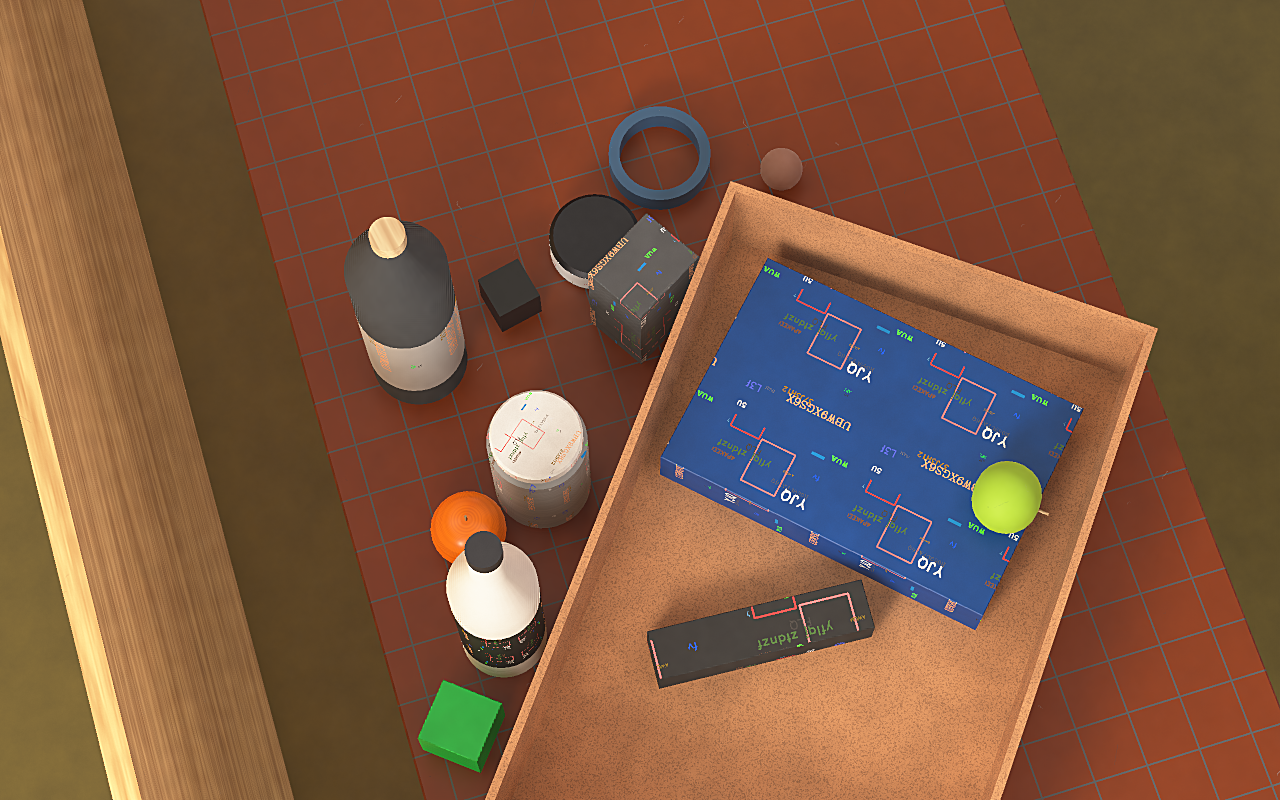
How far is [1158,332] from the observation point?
129.53 inches

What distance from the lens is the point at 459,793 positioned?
7.356ft

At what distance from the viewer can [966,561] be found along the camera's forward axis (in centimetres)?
224.5

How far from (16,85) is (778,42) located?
28.50 inches

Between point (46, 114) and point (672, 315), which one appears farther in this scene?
point (46, 114)

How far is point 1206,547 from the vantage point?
230.8 cm

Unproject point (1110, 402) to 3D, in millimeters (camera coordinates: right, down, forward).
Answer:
(433, 2, 2349)

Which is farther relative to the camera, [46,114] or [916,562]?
[46,114]

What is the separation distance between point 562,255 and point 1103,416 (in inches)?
20.44

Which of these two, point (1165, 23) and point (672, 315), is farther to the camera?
point (1165, 23)

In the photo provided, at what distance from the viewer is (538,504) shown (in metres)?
2.24

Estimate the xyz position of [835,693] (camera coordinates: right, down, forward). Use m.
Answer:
(0.173, 0.260, 2.265)

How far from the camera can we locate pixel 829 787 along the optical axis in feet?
7.35

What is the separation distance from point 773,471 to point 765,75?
41.9 centimetres

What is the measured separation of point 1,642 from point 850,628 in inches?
53.17

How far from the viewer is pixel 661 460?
228.5 centimetres

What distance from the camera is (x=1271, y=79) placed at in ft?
11.16
